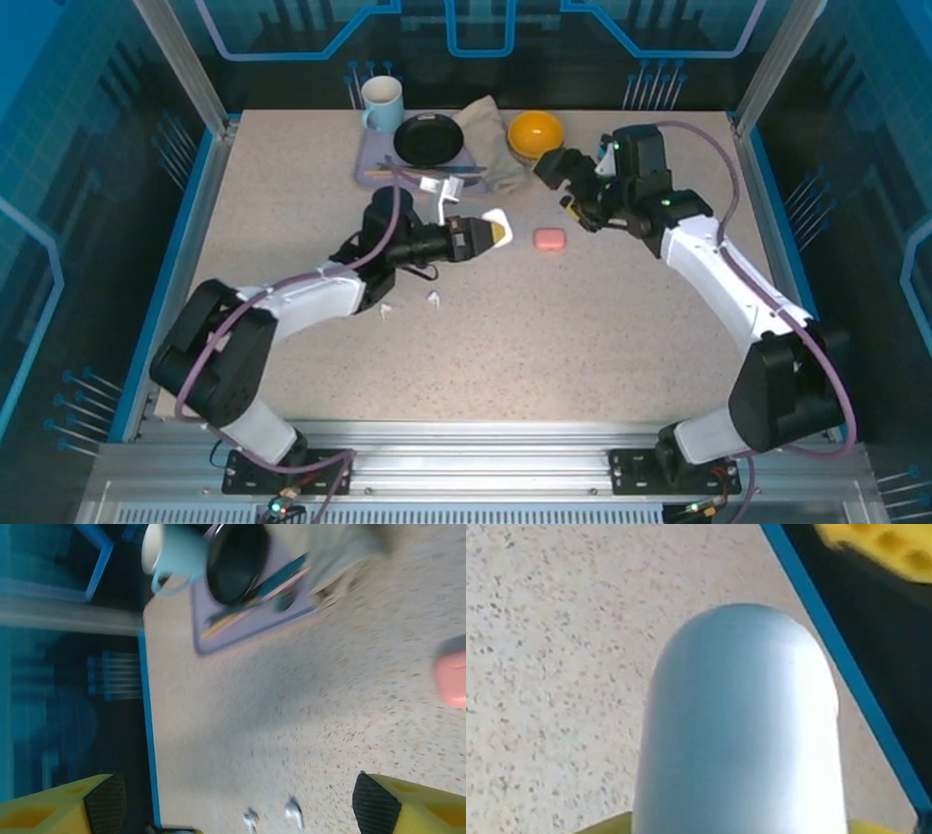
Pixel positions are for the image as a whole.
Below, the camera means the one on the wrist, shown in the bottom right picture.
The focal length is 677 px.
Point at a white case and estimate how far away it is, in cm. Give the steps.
Position in the image: (741, 793)
Opposite edges: (633, 815), (846, 815)
Size in the image = 846 - 633 = 213 px
Actual size: about 2.0 cm
Depth = focal length * actual size / size in the image = 677 * 2.0 / 213 = 6.4 cm
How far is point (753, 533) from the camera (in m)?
0.612
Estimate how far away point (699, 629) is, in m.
0.073
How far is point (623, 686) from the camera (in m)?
0.381
